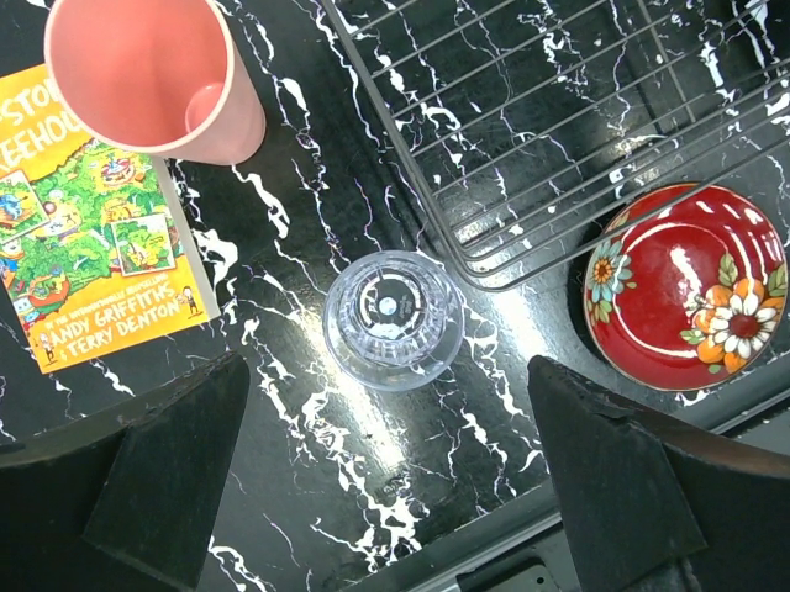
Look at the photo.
(1) Considering the rack at pixel 643,111 and the pink cup, which is closer to the gripper's fingertip position?
Solution: pink cup
(2) Moving the pink cup toward the red floral plate at pixel 686,289: up or down, as seen in the picture?
Solution: down
(3) In the wrist camera's frame, what's the left/right, up/down and forward/back translation from the rack at pixel 643,111 to the book at pixel 103,271? In inches, please. Use signs: + is right and up and forward.
Solution: -15.5, -4.8, -1.0
(4) The book is the target. Which way does the red floral plate at pixel 686,289 have to move in the image to reach it, right or left?
Solution: left
